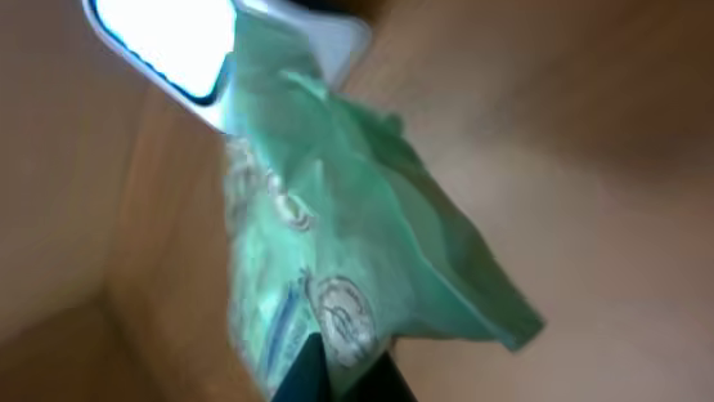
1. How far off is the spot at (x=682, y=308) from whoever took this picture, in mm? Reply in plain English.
From the viewpoint of this photo, the spot at (x=682, y=308) is 177 mm away.
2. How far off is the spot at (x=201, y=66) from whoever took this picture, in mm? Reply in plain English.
From the viewpoint of this photo, the spot at (x=201, y=66) is 211 mm away.
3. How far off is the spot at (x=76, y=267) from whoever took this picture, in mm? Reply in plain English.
From the viewpoint of this photo, the spot at (x=76, y=267) is 649 mm away.
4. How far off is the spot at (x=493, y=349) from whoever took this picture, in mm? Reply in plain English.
From the viewpoint of this photo, the spot at (x=493, y=349) is 246 mm away.
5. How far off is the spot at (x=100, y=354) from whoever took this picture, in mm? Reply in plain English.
From the viewpoint of this photo, the spot at (x=100, y=354) is 820 mm away.
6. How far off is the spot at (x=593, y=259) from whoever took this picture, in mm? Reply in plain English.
From the viewpoint of this photo, the spot at (x=593, y=259) is 192 mm away.
